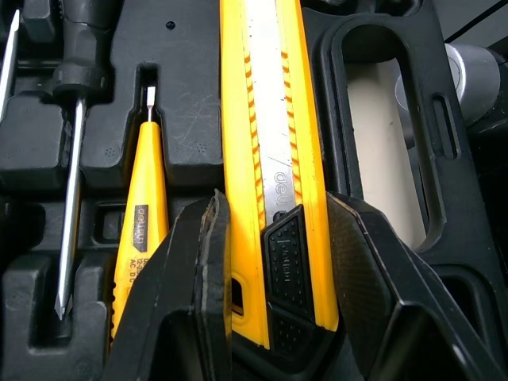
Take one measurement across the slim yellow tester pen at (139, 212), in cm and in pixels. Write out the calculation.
Physical span: about 1.4 cm
Endpoints: (125, 210), (167, 218)
Apparent span = sqrt((167 - 125)^2 + (218 - 210)^2) = 43 px
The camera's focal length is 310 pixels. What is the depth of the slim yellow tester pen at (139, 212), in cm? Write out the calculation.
Depth = focal length * physical span / apparent span = 310 * 1.4 / 43 = 10.1 cm
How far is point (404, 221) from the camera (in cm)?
13.6
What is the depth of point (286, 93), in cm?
10.6
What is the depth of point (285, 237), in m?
0.092
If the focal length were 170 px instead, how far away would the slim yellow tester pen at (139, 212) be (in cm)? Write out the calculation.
Depth = focal length * physical span / apparent span = 170 * 1.4 / 43 = 5.5 cm
